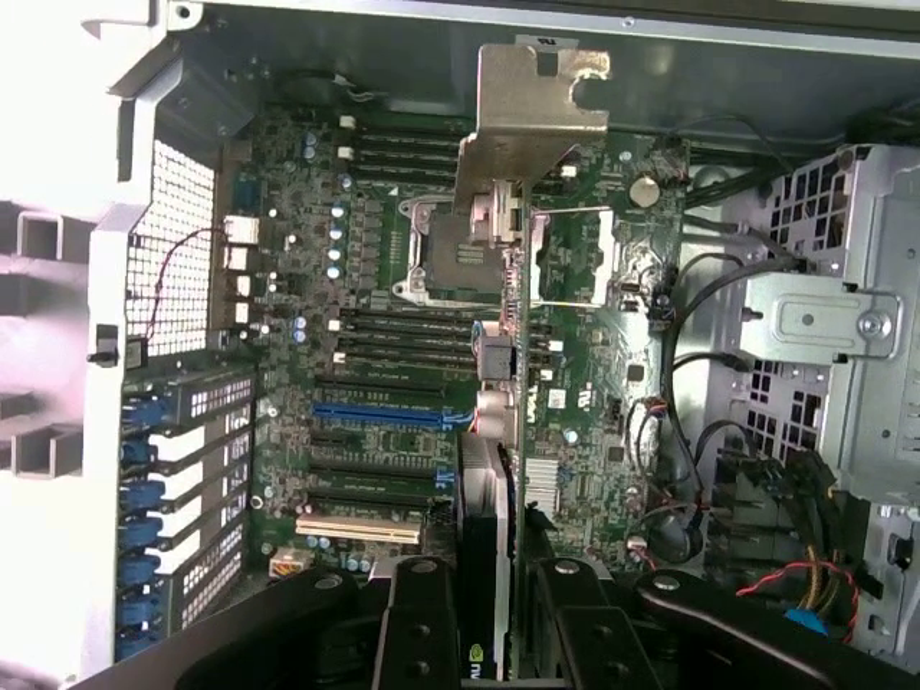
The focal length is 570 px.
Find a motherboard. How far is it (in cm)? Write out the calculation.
Pixel: (368, 298)
Endpoints: (235, 341), (659, 341)
Span in the image = 659 - 235 = 424 px
True span ≈ 29.1 cm
Depth = focal length * true span / span in the image = 570 * 29.1 / 424 = 39.1 cm
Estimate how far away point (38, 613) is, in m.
0.435
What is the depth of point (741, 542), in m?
0.327
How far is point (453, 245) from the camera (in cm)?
38.6
